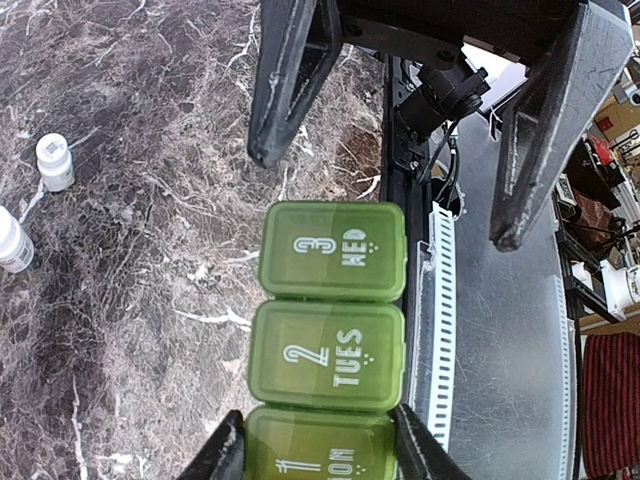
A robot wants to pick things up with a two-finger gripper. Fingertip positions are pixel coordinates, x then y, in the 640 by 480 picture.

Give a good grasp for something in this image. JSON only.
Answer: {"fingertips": [[30, 181], [84, 159]]}

